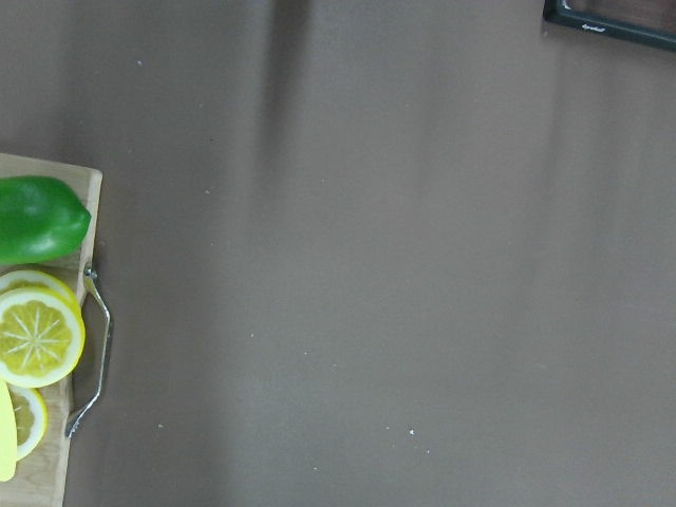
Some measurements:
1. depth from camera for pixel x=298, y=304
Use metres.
0.339 m
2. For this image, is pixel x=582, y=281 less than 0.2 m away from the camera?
No
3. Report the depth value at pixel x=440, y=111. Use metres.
0.337 m
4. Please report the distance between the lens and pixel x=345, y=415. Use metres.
0.350 m
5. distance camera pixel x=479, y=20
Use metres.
0.333 m
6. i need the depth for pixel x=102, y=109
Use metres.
0.315 m
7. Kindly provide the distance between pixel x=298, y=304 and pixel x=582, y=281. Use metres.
0.208 m
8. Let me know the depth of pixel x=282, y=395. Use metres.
0.344 m
